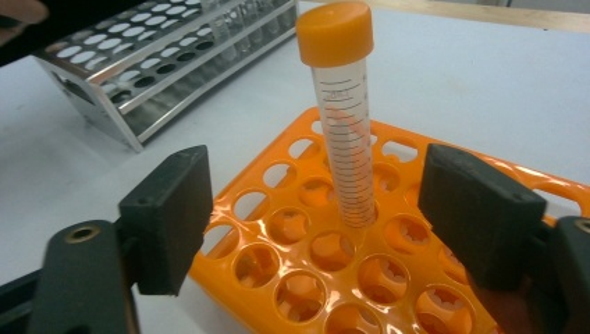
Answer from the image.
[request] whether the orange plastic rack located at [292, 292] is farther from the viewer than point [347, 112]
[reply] yes
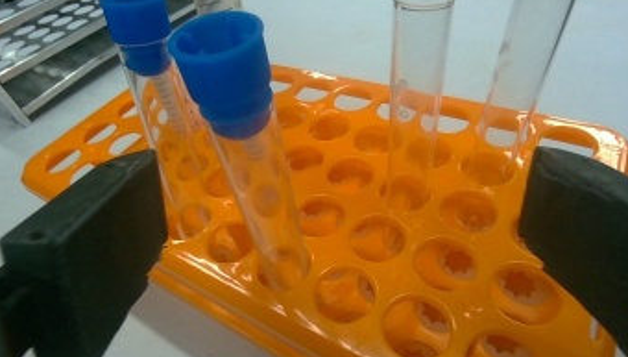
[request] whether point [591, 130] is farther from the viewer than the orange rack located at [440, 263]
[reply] yes
